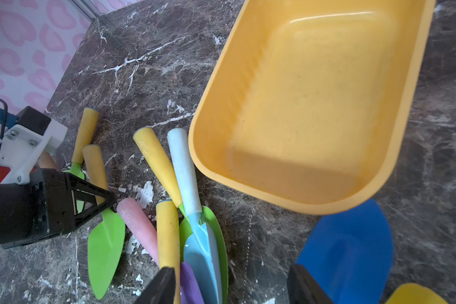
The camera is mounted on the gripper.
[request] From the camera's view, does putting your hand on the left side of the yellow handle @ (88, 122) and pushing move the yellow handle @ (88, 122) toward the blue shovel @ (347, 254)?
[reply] Yes
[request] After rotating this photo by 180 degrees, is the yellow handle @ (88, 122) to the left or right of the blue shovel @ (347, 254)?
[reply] Right
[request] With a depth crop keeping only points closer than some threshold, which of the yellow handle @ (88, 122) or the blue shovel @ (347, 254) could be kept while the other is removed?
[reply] The blue shovel
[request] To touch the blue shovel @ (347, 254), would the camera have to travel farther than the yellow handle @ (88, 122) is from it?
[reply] No
